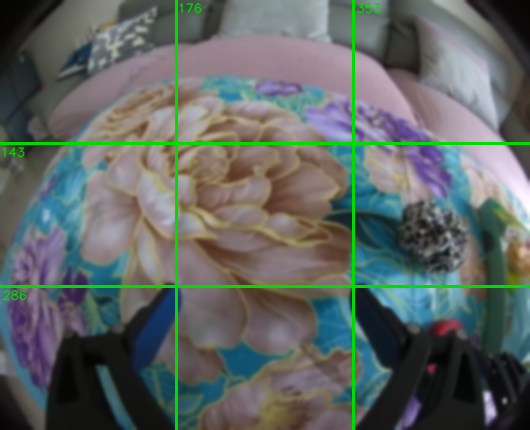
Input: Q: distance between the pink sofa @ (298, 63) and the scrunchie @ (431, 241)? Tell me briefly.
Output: Just about 15.8 inches.
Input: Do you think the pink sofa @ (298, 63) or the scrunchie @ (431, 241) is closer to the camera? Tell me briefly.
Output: That's the scrunchie.
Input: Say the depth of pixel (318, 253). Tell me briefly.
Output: I'd say 5.3 inches.
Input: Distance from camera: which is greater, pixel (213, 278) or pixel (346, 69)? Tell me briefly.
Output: Pixel (346, 69), I'd say.
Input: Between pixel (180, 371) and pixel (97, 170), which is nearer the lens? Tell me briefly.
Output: Pixel (180, 371), I think.
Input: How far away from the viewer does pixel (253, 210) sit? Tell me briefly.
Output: I'd say 5.9 inches.
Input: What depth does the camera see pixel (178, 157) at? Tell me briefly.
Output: Close to 6.9 inches.
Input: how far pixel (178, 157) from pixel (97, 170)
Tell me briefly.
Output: 4.2 inches or so.
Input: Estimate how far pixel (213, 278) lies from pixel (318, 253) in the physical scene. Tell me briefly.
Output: About 2.9 inches, straight-line.
